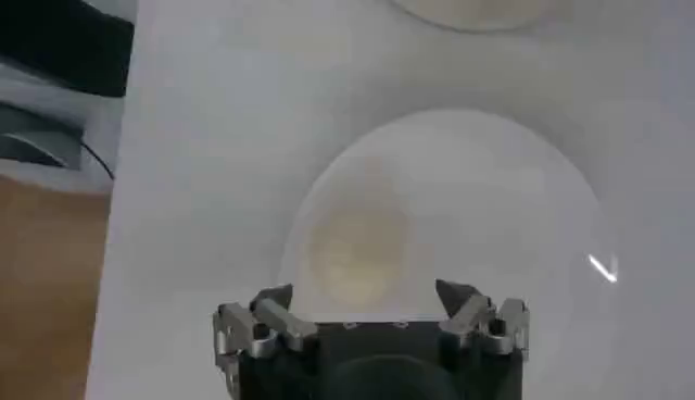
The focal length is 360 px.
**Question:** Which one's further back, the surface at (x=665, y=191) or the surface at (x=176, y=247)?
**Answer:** surface at (x=665, y=191)

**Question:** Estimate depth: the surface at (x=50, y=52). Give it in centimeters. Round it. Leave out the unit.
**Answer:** 67

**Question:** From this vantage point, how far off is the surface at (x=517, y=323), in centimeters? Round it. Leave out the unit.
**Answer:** 13

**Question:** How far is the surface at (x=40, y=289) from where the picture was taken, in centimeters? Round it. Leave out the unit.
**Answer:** 102

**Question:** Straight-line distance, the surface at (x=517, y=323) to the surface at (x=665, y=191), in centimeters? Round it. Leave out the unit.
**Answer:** 35

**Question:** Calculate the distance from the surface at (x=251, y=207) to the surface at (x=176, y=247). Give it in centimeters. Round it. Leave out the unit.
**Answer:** 7

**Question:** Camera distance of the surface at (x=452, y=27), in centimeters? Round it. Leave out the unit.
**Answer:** 33

